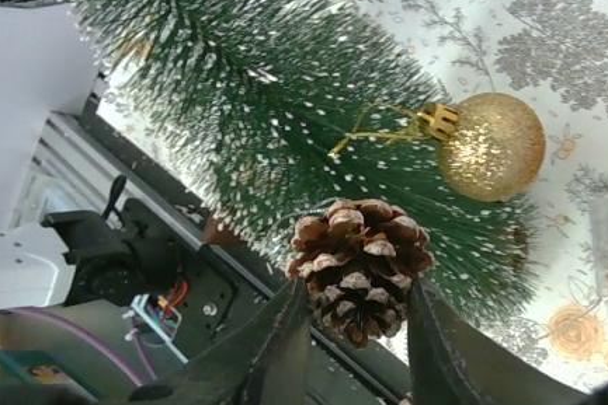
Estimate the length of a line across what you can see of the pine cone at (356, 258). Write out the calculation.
Real size ≈ 3.6 cm
Endpoints: (321, 327), (385, 204)
Apparent size = √((385 − 321)² + (327 − 204)²) = 139 px
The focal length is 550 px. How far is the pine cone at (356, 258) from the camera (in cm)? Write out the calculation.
Distance = focal length × real size ÷ apparent size = 550 × 3.6 ÷ 139 = 14.2 cm
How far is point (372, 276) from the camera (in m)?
0.14
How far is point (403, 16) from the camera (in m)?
0.49
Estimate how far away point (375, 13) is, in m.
0.51
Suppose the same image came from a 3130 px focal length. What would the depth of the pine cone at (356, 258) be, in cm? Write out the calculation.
Distance = focal length × real size ÷ apparent size = 3130 × 3.6 ÷ 139 = 81.1 cm
